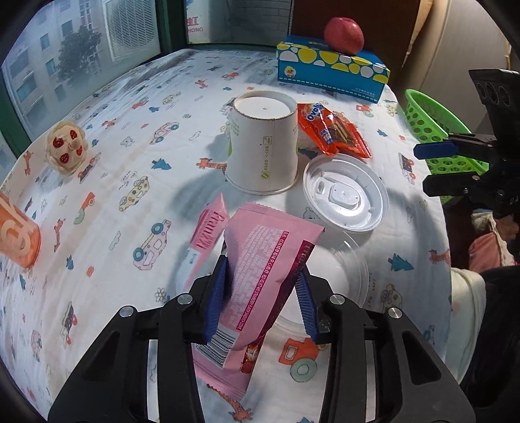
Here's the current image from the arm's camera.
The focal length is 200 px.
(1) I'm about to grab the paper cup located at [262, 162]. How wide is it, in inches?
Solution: About 2.2in, judging by the image.
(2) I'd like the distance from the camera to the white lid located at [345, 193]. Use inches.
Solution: I'd say 7.7in.
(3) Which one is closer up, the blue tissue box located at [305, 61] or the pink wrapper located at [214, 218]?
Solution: Should be the pink wrapper.
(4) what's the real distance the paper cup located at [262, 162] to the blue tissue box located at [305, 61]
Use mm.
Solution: Around 281mm.
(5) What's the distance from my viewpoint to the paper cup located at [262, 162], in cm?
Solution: It's roughly 16.6cm from the lens.
